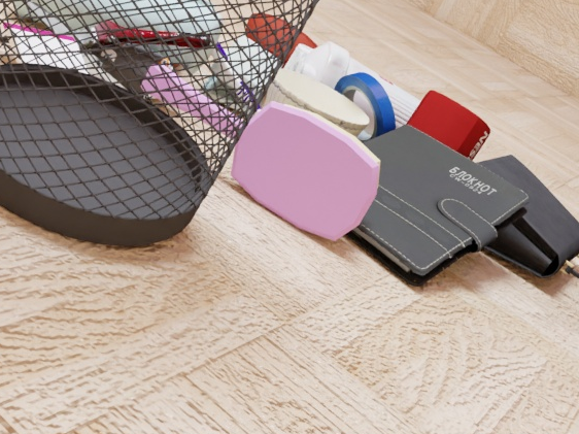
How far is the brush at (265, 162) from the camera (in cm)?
83.0
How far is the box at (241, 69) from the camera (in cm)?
110.8
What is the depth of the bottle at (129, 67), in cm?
92.1
